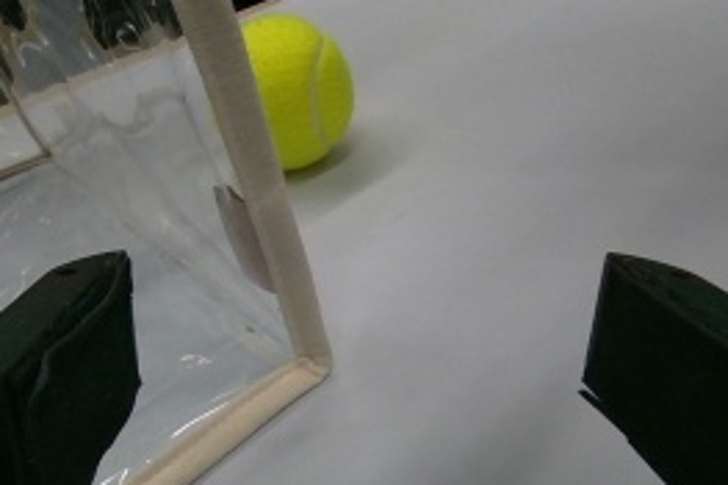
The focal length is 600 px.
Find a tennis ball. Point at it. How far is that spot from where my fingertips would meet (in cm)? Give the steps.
Where the fingertips would meet: pixel (374, 296), depth ≈ 11.2 cm
Tennis ball: pixel (297, 59), depth ≈ 24.5 cm
Forward = object depth - fingertip depth = 24.5 - 11.2 = 13.3 cm
Right of the fingertips ≈ -2.0 cm
Down from the fingertips ≈ -9.4 cm
Straight-line distance = √(forward² + right² + down²) = √(13.3² + (-2.0)² + (-9.4)²) = 16.4 cm
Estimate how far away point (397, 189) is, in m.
0.260
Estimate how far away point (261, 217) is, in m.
0.155
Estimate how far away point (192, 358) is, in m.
0.199
